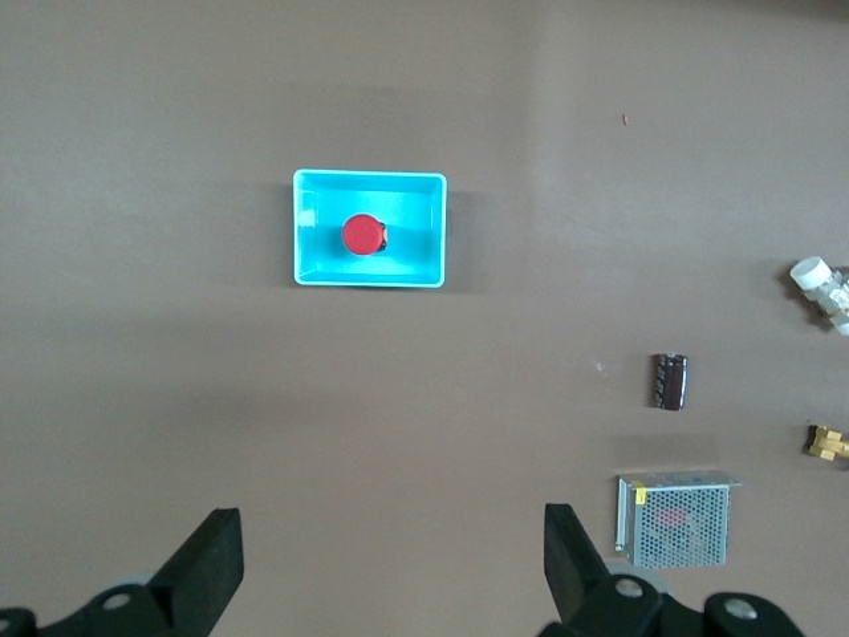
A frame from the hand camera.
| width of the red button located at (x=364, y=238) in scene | 3.9 centimetres |
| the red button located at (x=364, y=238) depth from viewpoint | 48.3 centimetres |
